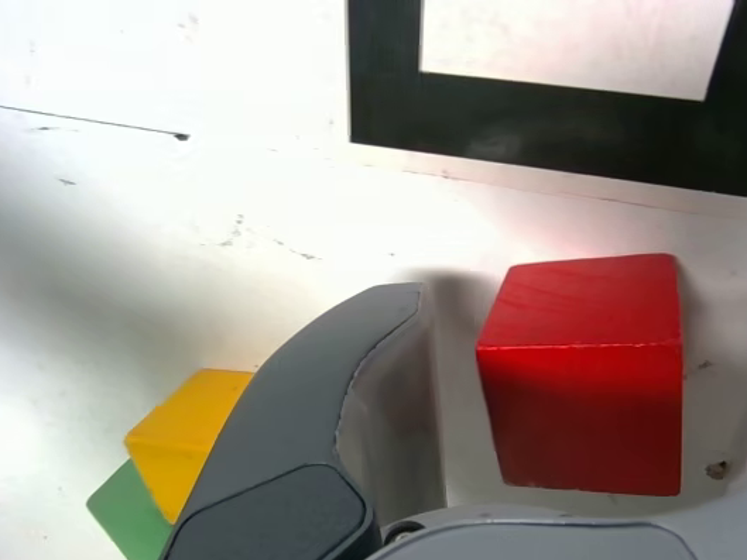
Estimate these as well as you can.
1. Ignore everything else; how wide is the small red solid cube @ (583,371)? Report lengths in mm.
Just about 38mm.
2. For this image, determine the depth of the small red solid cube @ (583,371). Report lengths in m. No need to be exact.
Estimated at 0.11m.
